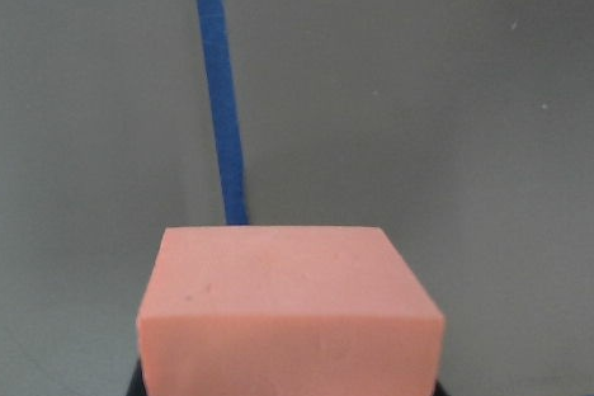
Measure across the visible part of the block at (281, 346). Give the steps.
Actual span ≈ 5.9 cm
Edges: (140, 346), (439, 346)
Span in the image = 439 - 140 = 299 px
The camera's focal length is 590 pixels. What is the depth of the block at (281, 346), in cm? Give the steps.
Distance from the camera = focal length * actual span / span in the image = 590 * 5.9 / 299 = 11.6 cm
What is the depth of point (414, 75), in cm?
22.4
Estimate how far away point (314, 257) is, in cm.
14.6
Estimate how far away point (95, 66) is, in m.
0.229
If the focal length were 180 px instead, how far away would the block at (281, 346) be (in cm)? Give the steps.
Distance from the camera = focal length * actual span / span in the image = 180 * 5.9 / 299 = 3.6 cm
